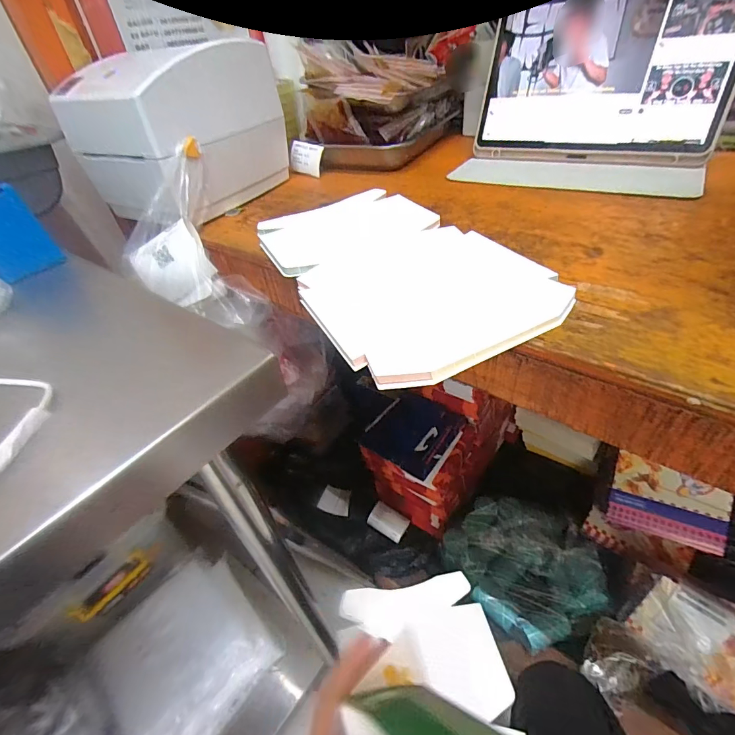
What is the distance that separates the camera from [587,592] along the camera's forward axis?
0.693 metres

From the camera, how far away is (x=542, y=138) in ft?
1.800

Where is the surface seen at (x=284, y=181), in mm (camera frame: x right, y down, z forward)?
(-127, -287, 611)

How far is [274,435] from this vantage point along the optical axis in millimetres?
623

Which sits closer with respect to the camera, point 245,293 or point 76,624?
point 245,293

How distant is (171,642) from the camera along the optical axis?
702mm

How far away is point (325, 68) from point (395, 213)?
272mm

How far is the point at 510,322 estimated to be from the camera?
280 mm

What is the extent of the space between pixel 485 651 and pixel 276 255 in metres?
0.489

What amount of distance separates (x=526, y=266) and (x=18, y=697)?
0.856 metres

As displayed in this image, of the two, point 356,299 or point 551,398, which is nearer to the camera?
point 551,398

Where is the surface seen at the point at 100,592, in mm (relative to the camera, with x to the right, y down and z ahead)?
(-449, 379, 668)

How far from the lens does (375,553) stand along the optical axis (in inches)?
35.06

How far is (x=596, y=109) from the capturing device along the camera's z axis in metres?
0.510

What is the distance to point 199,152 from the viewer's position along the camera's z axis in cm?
46.2

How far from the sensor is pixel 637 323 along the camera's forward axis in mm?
274

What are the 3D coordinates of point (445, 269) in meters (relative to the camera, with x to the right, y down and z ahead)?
(0.069, -0.087, 0.351)

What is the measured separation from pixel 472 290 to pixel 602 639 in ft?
2.235

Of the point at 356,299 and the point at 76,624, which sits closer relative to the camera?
the point at 356,299

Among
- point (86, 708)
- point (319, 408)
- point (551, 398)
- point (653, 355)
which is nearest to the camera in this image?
point (653, 355)

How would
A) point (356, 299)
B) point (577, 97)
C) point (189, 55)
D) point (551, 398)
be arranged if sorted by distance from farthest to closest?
point (577, 97) > point (189, 55) > point (356, 299) > point (551, 398)

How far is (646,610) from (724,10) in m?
0.816

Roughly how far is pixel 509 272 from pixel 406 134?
37.6 centimetres
